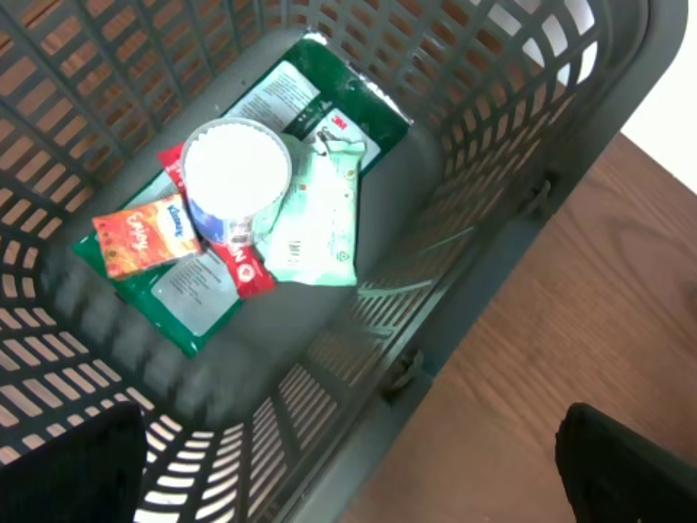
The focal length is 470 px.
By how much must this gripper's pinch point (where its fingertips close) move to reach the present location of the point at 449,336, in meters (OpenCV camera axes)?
(0.043, -0.003, 0.102)

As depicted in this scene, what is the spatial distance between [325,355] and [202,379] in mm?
141

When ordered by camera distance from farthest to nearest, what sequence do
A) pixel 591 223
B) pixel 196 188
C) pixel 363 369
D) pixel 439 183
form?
pixel 591 223, pixel 439 183, pixel 196 188, pixel 363 369

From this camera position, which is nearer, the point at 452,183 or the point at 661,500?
the point at 661,500

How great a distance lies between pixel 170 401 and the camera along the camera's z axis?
40.3 cm

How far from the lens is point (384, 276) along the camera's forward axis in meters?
0.37

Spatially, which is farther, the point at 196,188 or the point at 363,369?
the point at 196,188

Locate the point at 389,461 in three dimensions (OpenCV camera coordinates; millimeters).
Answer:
(40, 193, 454)

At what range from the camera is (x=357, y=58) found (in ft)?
1.51

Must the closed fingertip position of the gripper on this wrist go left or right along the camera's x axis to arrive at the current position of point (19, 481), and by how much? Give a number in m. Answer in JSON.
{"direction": "left", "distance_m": 0.043}

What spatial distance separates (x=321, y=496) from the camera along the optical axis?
17.6cm

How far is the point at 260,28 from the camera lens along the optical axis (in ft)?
1.47

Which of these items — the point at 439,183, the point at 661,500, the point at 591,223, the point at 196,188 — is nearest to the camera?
the point at 661,500

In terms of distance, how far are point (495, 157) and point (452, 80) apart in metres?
0.11

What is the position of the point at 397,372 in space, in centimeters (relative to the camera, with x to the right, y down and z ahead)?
(1.9, 4.4, 18.9)

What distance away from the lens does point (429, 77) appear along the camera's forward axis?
16.42 inches

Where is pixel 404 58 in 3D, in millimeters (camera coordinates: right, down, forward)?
(50, -181, 420)

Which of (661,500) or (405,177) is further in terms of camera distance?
(405,177)

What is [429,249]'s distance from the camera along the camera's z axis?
308 millimetres

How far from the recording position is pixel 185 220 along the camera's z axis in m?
0.39

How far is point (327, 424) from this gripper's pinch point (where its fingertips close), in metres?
0.12

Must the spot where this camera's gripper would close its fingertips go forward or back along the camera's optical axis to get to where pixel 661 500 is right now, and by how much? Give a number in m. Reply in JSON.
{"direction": "back", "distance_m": 0.029}

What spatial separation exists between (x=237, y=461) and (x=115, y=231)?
0.21 m

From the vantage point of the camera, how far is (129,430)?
0.09 metres

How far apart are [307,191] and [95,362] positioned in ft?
0.74

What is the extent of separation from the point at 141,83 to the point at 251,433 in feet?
0.92

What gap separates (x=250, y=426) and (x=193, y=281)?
0.443 feet
